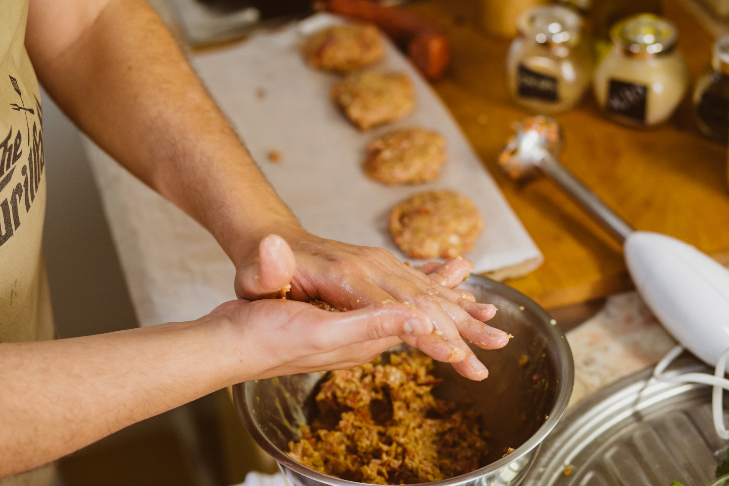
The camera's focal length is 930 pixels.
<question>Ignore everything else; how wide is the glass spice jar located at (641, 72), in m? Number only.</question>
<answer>0.083</answer>
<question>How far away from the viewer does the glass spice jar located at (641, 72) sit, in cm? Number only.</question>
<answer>84.2</answer>
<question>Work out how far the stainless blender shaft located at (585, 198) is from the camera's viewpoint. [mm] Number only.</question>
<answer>795</answer>
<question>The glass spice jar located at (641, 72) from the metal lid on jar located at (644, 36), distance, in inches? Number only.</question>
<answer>1.3</answer>
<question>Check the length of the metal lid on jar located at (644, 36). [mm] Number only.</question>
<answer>61</answer>
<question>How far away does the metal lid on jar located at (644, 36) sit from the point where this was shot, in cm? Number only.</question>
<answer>83.4</answer>
